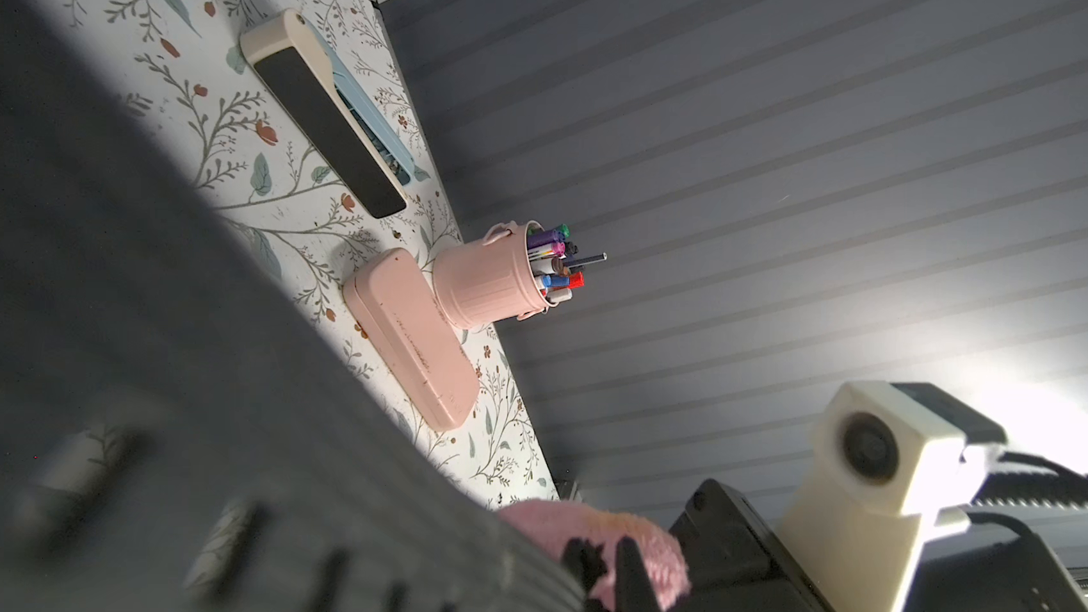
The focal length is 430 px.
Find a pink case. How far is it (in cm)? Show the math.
Position in the image: (387, 293)
Edge pixels: (368, 263), (467, 415)
Apparent span = sqrt((467 - 368)**2 + (415 - 263)**2) = 181 px
Physical span ~ 16.3 cm
Distance from the camera = focal length * physical span / apparent span = 430 * 16.3 / 181 = 38.7 cm
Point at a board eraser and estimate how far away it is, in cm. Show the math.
Position in the image: (310, 82)
Edge pixels: (305, 135), (362, 91)
Apparent span = sqrt((362 - 305)**2 + (135 - 91)**2) = 72 px
Physical span ~ 5.9 cm
Distance from the camera = focal length * physical span / apparent span = 430 * 5.9 / 72 = 35.2 cm
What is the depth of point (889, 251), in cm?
53.7
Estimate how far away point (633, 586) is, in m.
0.078
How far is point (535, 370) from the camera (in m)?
0.671
